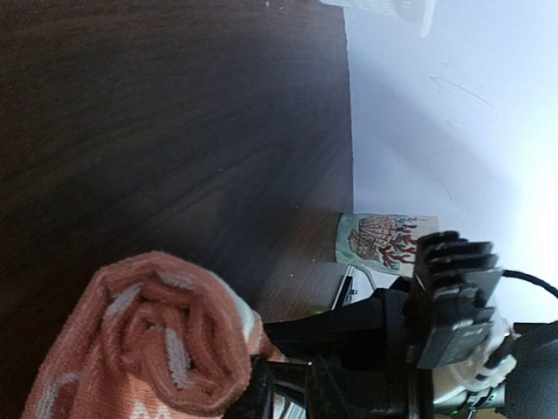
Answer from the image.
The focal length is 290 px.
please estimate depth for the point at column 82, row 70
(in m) 0.068 meters
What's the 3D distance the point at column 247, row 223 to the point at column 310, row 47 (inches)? 7.0 inches
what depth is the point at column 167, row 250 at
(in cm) 11.6 centimeters
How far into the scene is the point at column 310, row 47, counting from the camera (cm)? 24.0 centimeters
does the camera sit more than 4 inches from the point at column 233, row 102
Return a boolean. true
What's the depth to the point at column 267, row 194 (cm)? 19.5 centimeters
